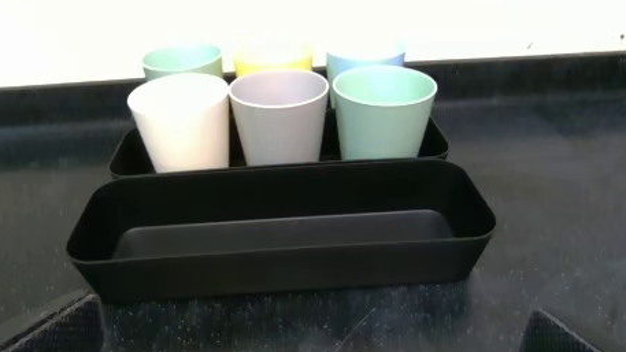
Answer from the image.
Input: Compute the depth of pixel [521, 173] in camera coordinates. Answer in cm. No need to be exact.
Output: The camera is 39cm from pixel [521, 173].
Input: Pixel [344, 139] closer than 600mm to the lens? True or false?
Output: true
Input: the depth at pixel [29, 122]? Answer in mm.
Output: 501mm from the camera.
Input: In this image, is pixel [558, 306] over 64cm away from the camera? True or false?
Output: false
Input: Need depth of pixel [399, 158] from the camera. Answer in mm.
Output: Roughly 334mm.
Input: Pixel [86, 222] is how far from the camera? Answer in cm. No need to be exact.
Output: It's roughly 29cm from the lens.
